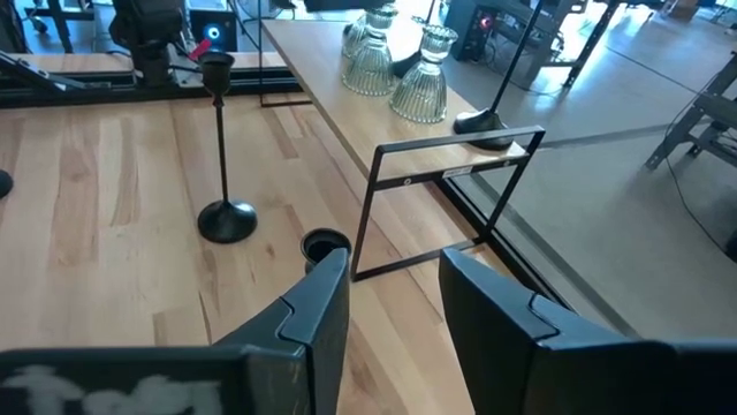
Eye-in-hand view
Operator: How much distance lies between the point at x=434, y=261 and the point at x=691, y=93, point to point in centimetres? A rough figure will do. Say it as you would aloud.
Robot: four hundred eighty-four centimetres
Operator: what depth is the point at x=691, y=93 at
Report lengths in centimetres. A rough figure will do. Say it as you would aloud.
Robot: three hundred eighty-three centimetres
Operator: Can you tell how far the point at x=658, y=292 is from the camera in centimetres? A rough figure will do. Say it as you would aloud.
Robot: one hundred seventy-two centimetres
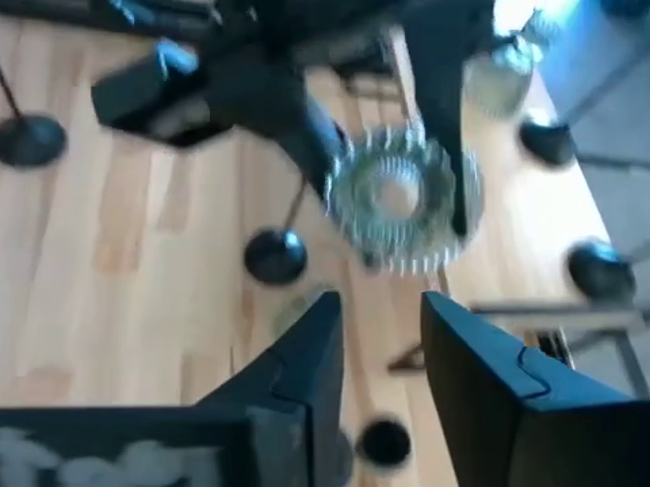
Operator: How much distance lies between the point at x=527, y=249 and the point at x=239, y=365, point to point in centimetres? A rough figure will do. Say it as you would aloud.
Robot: twenty-nine centimetres
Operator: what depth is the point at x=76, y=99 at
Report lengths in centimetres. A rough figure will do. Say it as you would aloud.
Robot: fifty-one centimetres
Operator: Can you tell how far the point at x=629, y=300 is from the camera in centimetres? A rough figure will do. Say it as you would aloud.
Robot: thirty-seven centimetres
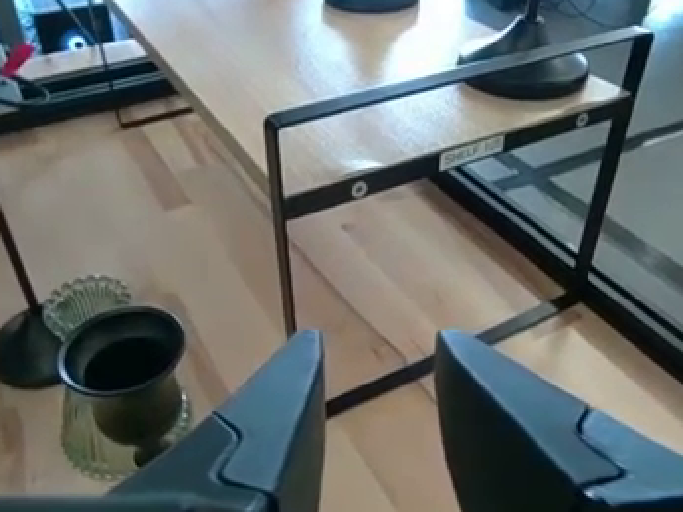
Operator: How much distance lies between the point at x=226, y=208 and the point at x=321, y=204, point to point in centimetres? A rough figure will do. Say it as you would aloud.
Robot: twenty-five centimetres
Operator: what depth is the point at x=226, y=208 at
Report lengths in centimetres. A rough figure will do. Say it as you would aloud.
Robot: fifty-one centimetres
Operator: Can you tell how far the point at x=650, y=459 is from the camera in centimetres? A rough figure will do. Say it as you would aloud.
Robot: seven centimetres
